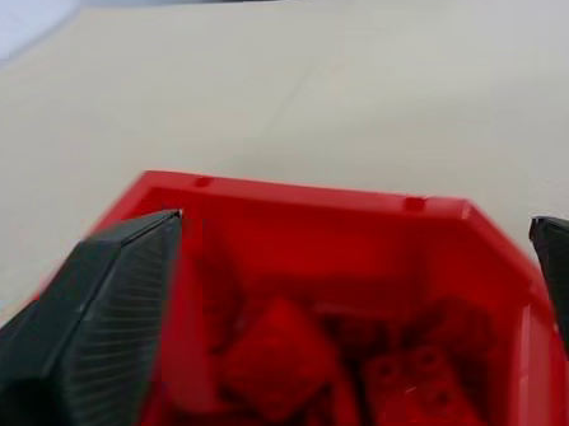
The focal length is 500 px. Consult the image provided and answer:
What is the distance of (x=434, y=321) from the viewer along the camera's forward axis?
19.3 centimetres

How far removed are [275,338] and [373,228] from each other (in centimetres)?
5.7

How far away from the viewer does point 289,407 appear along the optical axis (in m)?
0.182

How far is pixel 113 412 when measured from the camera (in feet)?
0.230

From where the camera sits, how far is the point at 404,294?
201 mm

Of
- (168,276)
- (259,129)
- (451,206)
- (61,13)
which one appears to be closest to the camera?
(168,276)

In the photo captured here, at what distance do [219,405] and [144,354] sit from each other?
0.409 ft

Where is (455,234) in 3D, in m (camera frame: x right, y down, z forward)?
(0.061, 0.008, 0.175)

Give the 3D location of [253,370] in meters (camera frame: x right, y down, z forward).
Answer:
(-0.011, 0.059, 0.190)

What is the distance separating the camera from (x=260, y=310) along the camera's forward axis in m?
0.216

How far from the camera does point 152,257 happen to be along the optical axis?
86mm

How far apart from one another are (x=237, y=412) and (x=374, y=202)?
0.094 meters

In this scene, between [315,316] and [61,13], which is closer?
[315,316]

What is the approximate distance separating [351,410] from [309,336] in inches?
1.28

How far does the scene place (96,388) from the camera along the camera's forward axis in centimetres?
6.6

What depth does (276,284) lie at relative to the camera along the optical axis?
0.734 feet

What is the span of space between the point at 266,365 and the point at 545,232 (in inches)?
4.83

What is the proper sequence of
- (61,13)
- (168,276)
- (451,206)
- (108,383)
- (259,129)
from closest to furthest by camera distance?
1. (108,383)
2. (168,276)
3. (451,206)
4. (259,129)
5. (61,13)

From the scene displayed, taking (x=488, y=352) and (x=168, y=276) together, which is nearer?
(x=168, y=276)

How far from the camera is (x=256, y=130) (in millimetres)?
404

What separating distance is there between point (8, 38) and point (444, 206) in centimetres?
62.1

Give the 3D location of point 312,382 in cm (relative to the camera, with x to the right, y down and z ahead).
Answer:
(1.0, 6.1, 18.3)
